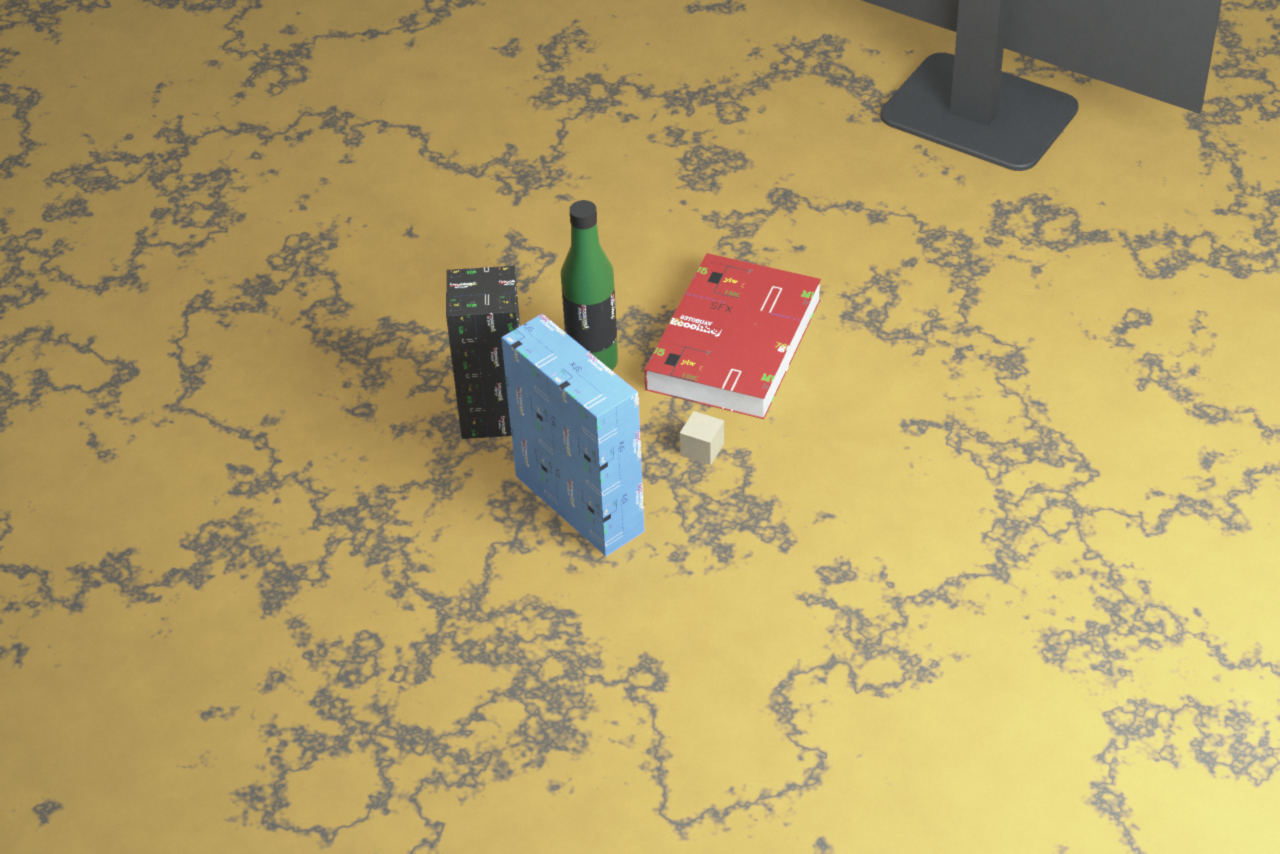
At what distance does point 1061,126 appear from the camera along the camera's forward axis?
294.3cm

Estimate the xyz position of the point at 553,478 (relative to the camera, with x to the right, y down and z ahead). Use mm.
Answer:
(-93, 56, 2480)

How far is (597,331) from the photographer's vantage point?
261.5 centimetres

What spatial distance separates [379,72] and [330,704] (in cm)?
106.0

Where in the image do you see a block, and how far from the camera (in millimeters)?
[702, 438], 2541 millimeters

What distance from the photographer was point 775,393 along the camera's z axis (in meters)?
2.637

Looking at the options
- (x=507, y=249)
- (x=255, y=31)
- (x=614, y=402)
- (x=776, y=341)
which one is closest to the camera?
(x=614, y=402)

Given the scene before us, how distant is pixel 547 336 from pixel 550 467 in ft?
0.506

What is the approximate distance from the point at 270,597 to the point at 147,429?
306 millimetres

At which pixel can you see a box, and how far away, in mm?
(480, 345), 2499 mm

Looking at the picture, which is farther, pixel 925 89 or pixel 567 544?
pixel 925 89

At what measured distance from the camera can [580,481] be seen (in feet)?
7.965

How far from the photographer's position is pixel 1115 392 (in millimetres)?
2622

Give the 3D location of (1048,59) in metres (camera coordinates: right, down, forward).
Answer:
(0.509, -0.458, 2.859)

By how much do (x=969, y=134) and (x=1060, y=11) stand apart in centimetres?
21.1

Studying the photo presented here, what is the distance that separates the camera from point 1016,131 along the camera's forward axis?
293.9 cm

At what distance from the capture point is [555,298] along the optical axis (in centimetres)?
276.2

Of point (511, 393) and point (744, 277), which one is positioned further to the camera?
point (744, 277)

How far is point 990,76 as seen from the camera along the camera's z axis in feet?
9.490
